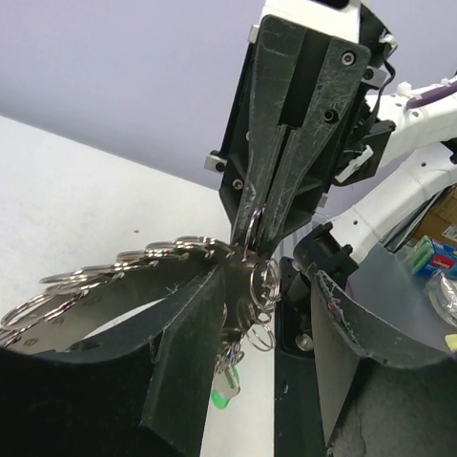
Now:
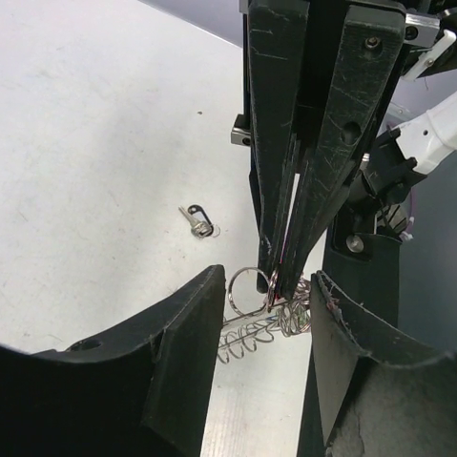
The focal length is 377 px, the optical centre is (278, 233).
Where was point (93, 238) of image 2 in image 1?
hidden
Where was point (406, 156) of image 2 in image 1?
[342, 244]
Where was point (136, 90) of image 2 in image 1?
[71, 214]
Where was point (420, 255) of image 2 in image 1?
hidden
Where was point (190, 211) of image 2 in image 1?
hidden
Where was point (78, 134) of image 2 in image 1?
[4, 258]
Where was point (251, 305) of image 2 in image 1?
hidden
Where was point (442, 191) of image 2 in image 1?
[380, 285]
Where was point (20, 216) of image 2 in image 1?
out of view
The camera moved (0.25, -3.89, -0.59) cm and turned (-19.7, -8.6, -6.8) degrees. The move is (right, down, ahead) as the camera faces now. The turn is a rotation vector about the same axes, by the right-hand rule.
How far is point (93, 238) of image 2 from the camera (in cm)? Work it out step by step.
Same point in image 1: hidden, so can't triangulate
Depth ≈ 44.4 cm
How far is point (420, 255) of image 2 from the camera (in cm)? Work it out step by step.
Same point in image 1: hidden, so can't triangulate
Depth ≈ 63.2 cm
